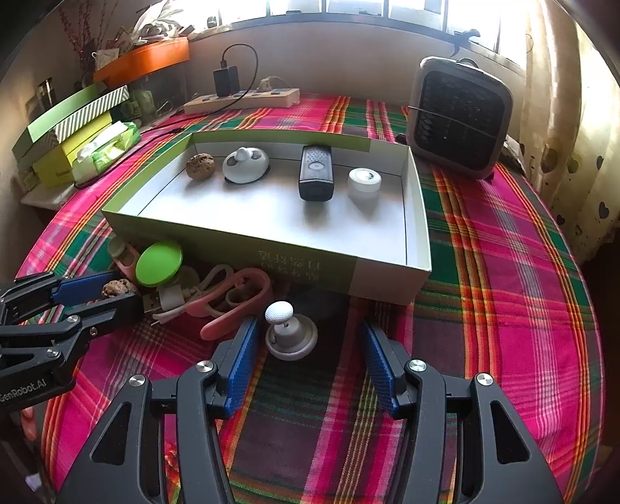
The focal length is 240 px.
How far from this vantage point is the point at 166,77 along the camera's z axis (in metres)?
0.397

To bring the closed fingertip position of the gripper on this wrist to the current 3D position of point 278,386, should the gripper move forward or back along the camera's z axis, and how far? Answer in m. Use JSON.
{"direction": "back", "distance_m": 0.024}

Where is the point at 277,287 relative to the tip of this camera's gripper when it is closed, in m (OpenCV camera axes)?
(-0.019, -0.020, 0.011)

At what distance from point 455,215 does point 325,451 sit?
205 millimetres

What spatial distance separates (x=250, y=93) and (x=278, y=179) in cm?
33.1

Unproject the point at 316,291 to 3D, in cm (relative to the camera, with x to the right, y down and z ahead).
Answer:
(0.5, 1.8, 13.9)

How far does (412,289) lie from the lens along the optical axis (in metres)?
0.116

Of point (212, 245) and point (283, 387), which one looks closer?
point (283, 387)

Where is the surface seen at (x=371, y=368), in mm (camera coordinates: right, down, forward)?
(28, 48, 96)

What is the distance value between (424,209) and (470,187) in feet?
0.500

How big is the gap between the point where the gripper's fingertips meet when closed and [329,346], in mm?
17

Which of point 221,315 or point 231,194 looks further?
point 231,194

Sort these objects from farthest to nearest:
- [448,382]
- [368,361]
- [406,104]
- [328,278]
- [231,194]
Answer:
[406,104] > [231,194] > [328,278] > [368,361] > [448,382]

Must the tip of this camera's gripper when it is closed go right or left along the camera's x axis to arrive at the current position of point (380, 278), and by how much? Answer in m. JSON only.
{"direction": "right", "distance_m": 0.035}

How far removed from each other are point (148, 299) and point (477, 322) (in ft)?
0.667

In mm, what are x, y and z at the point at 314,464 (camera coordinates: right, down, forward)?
(3, 95, 80)

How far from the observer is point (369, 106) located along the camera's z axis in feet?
1.305

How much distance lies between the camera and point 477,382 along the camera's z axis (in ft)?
0.198

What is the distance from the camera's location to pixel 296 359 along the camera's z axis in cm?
10.5

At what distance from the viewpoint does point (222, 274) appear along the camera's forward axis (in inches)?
5.58

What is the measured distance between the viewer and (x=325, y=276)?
124mm

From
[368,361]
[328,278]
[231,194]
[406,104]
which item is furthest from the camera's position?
[406,104]

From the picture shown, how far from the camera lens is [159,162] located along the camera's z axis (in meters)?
0.194

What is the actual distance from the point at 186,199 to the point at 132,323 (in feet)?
0.422

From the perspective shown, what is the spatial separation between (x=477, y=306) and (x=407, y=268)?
0.077 m

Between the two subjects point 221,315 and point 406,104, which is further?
point 406,104

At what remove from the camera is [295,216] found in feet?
0.580
